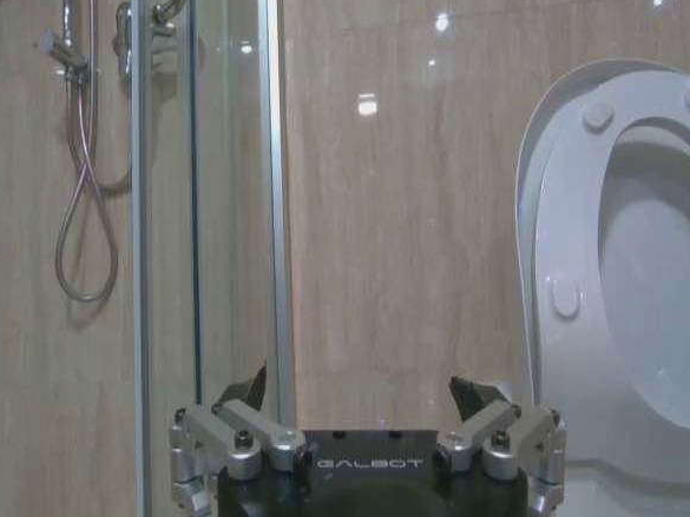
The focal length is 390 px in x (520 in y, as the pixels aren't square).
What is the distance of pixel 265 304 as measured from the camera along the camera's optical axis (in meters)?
0.76

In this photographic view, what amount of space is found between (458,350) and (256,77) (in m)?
0.61

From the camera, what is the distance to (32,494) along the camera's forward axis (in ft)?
2.69

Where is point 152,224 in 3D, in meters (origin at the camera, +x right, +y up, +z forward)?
(-0.203, 0.027, 0.404)

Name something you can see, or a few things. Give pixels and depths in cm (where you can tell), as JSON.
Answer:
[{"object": "shower glass", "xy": [208, 214]}, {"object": "raised seat", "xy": [578, 274], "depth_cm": 47.7}]

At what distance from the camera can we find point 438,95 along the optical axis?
86.7 cm

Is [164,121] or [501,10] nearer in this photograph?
[164,121]

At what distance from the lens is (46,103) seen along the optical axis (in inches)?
36.09

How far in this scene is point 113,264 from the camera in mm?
860

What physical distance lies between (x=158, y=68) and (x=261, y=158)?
0.36 metres

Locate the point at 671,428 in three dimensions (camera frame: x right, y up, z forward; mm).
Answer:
(373, -146, 432)

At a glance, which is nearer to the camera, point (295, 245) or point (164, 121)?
point (164, 121)

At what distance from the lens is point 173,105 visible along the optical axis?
459 mm

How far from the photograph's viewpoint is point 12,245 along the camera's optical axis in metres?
0.89

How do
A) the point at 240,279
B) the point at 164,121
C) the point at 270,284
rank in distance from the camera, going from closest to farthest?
the point at 164,121 → the point at 240,279 → the point at 270,284

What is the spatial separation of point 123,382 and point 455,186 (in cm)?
79.7

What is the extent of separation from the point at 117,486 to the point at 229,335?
1.576ft

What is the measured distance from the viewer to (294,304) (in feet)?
2.75
